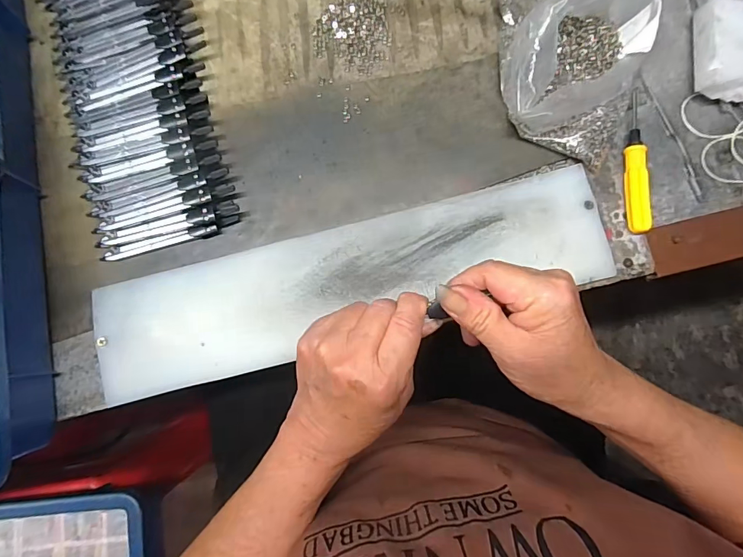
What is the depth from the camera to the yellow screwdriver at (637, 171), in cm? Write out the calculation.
Opposite edges: (632, 91), (643, 233)
Physical size parallel to the image plane ~ 11.5 cm
Size in pixels = sqrt((643 - 632)**2 + (233 - 91)**2) = 142 px
Focal length ~ 430 px
Depth = focal length * physical size / size in pixels = 430 * 11.5 / 142 = 34.8 cm
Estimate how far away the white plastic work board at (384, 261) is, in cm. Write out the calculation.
Opposite edges: (96, 351), (600, 219)
Physical size parallel to the image plane ~ 40.9 cm
Size in pixels = sqrt((600 - 96)**2 + (351 - 219)**2) = 521 px
Depth = focal length * physical size / size in pixels = 430 * 40.9 / 521 = 33.8 cm
